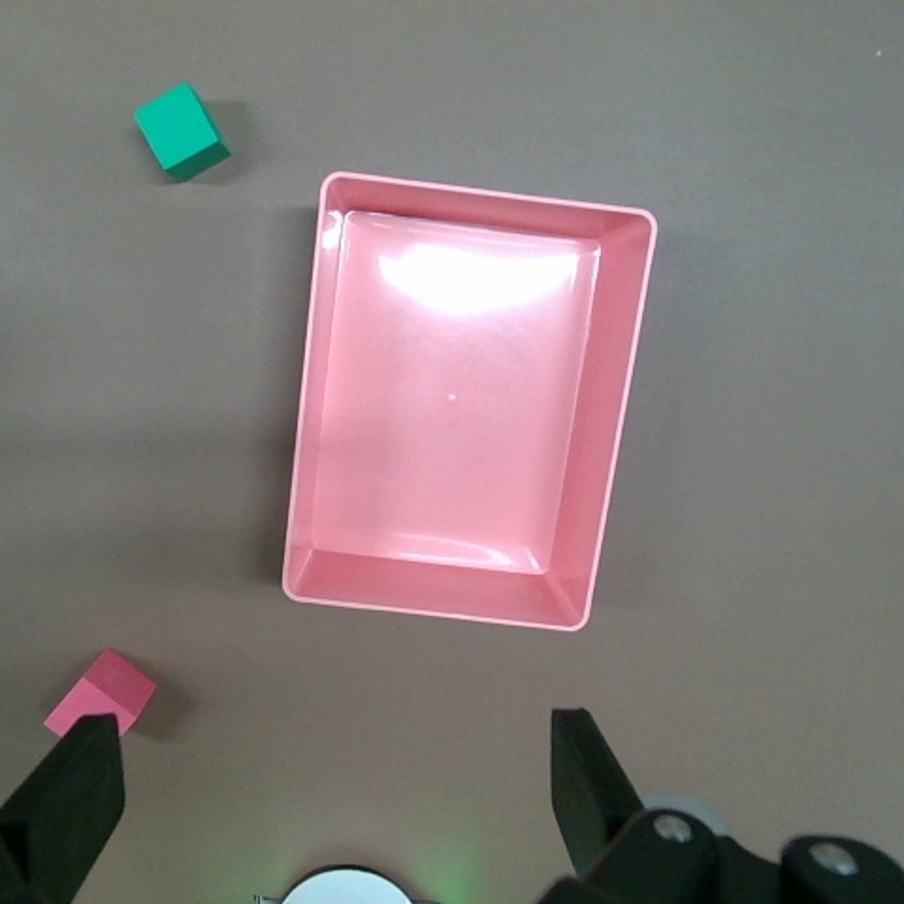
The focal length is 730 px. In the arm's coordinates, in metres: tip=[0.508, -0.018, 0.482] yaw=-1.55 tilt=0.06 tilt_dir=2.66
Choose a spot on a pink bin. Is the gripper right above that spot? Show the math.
Pink bin: at (618, 407)
Going straight down, the gripper lands at: (383, 428)
Gap right in the image ~ 0.178 m
Gap up in the image ~ 0.027 m
Image right, in the arm's axes = (cos(yaw), sin(yaw)) = (cos(-1.55), sin(-1.55)) = (0.021, -1.000)
Image up, in the arm's axes = (-sin(yaw), cos(yaw)) = (1.000, 0.021)
Move = gap right * image right + gap up * image up = 0.178 * (0.021, -1.000) + 0.027 * (1.000, 0.021) = (0.031, -0.177) m
Goal = tip + move = (0.508, -0.018) + (0.031, -0.177) = (0.539, -0.195) m
Length of the move = sqrt(0.031**2 + (-0.177)**2) = 0.180 m
Lined up (within 0.02 m)? 0.180 >= 0.02, so no
